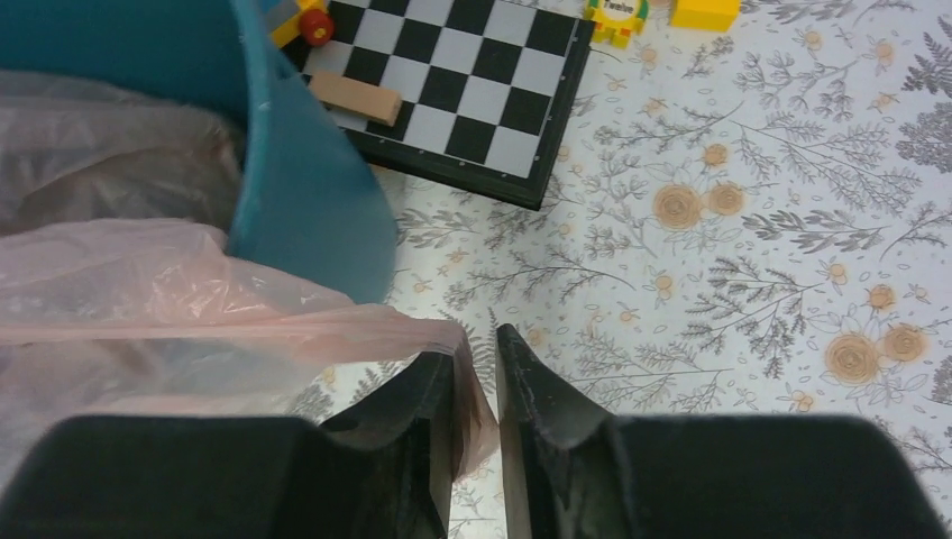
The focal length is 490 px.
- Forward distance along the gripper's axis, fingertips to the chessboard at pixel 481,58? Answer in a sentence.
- I'd say 31.4 cm.
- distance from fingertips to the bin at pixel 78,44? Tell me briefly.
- About 27.6 cm from the bin.
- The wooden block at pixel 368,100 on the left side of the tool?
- Yep
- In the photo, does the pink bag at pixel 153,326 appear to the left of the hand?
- Yep
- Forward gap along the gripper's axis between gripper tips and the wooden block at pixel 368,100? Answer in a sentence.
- It's 27.8 cm.
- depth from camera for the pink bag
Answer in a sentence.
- It's about 13.6 cm away.
